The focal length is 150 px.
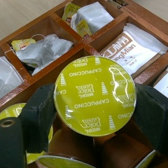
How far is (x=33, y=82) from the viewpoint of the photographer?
0.138 meters

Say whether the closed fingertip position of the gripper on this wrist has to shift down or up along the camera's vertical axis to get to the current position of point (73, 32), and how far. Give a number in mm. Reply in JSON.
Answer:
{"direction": "up", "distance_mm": 62}

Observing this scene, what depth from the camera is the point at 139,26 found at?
158mm

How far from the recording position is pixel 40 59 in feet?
0.492

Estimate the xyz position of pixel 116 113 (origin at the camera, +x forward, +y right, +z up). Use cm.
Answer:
(8.4, 1.8, -1.6)

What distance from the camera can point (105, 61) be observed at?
90 mm

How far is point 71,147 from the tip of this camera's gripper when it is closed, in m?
0.044

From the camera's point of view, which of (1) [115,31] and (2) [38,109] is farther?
(1) [115,31]

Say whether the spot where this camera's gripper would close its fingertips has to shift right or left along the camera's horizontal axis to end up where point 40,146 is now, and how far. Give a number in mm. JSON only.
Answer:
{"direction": "left", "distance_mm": 27}

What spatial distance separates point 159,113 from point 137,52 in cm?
10.3

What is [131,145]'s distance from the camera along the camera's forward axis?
115 millimetres

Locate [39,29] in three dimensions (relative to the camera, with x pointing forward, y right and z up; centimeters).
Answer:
(17.7, -5.2, 6.4)

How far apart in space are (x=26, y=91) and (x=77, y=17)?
10.5 cm

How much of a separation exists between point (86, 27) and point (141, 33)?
59mm

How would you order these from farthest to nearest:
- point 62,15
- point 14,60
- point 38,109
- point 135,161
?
1. point 62,15
2. point 14,60
3. point 135,161
4. point 38,109

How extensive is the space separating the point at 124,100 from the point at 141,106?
0.010 meters

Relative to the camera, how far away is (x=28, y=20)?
24.8 cm

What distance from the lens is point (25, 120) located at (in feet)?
0.220

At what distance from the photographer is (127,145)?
0.382 feet

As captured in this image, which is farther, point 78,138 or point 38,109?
point 78,138

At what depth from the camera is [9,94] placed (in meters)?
0.135

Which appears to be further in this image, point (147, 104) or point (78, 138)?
point (78, 138)

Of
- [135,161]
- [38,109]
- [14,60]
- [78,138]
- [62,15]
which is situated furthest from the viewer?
[62,15]

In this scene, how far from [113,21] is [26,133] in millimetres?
140

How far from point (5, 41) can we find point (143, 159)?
16.8 centimetres

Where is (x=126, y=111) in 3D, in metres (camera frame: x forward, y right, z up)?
(0.085, 0.023, -0.015)

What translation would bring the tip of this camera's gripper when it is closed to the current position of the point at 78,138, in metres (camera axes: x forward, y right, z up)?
(0.013, -0.011, -0.037)
